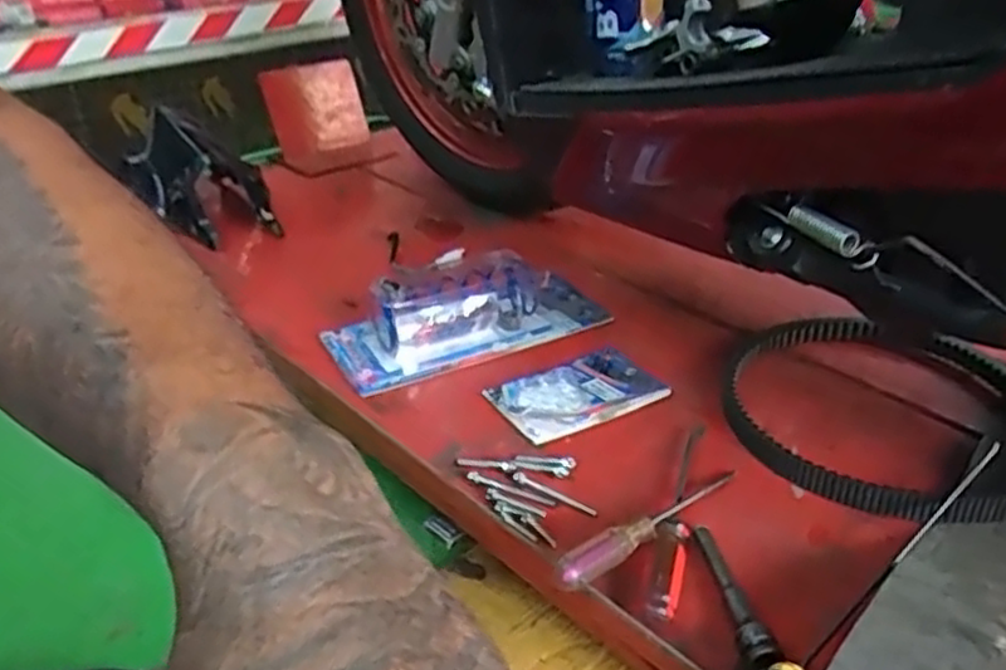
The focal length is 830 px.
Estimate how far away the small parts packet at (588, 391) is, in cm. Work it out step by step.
Opposite edges: (483, 395), (671, 389)
Physical span ≈ 16.6 cm
Apparent span = √((671 − 483)² + (395 − 389)²) = 188 px
Depth = focal length × physical span ÷ apparent span = 830 × 16.6 ÷ 188 = 73.3 cm
